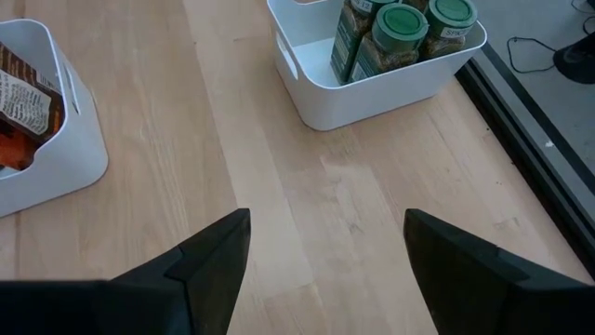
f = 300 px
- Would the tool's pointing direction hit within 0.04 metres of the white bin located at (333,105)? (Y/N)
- Y.
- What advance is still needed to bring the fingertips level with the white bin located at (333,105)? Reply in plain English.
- The white bin located at (333,105): 0.185 metres.
